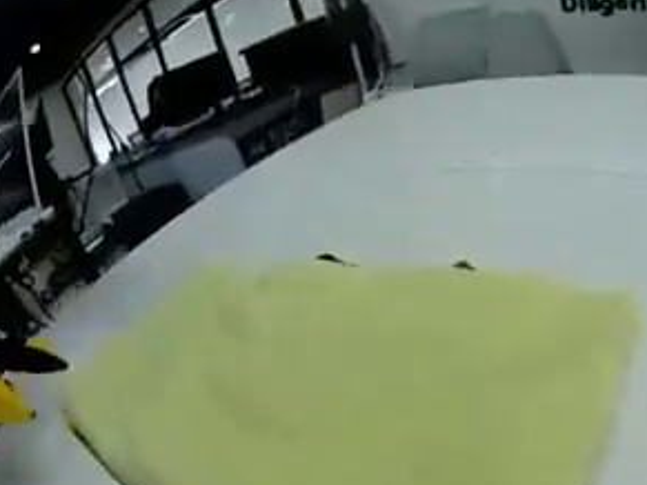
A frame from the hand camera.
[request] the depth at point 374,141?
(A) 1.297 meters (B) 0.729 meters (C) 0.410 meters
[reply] (B) 0.729 meters
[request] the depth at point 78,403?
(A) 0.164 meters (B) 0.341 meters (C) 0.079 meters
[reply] (B) 0.341 meters
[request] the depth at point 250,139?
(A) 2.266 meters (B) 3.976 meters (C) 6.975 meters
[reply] (A) 2.266 meters
